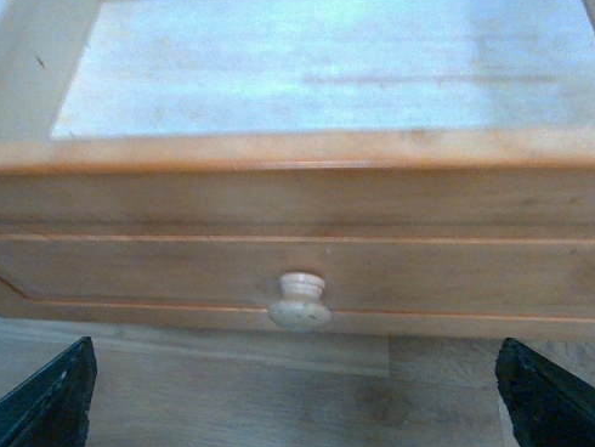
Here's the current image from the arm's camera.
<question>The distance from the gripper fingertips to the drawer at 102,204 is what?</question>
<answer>Roughly 91 millimeters.</answer>
